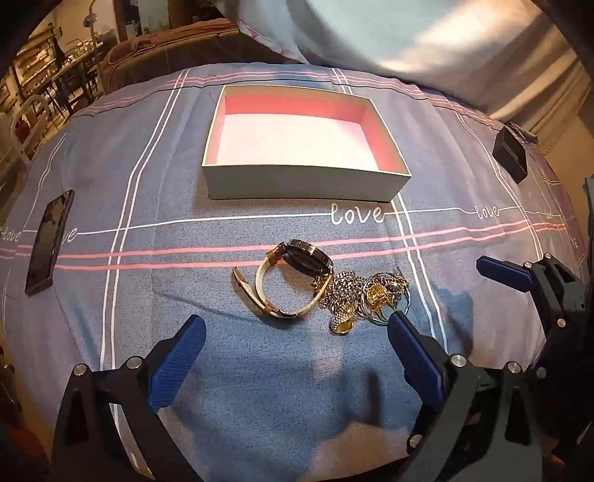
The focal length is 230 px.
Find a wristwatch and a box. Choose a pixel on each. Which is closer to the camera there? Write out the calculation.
Wristwatch: at (300, 255), depth ≈ 17.7 cm
Box: at (277, 141), depth ≈ 25.8 cm
Comparison: 17.7 < 25.8
Answer: wristwatch
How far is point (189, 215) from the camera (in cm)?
20.5
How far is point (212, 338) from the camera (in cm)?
16.3
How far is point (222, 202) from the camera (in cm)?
21.4
